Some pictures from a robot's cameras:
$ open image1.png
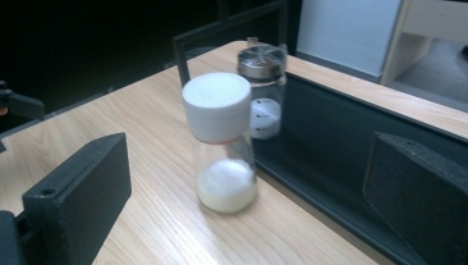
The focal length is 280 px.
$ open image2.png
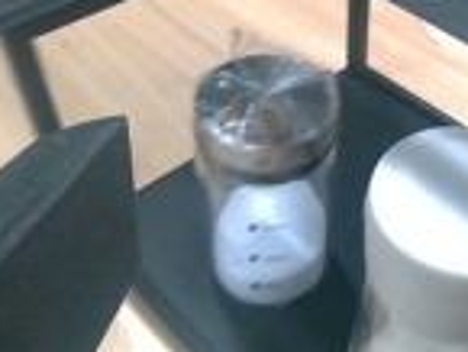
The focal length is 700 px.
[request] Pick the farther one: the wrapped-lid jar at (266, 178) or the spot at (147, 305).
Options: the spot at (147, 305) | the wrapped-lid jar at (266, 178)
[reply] the spot at (147, 305)
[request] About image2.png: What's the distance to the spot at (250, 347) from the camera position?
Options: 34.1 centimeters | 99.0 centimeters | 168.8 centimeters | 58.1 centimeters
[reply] 34.1 centimeters
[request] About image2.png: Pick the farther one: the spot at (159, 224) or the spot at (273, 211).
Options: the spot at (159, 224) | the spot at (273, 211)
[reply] the spot at (159, 224)
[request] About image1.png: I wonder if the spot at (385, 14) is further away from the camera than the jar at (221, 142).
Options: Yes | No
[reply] Yes
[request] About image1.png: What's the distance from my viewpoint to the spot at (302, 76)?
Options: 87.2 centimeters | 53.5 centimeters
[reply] 53.5 centimeters
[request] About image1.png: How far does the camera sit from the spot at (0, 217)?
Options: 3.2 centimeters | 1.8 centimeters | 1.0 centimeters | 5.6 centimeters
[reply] 5.6 centimeters
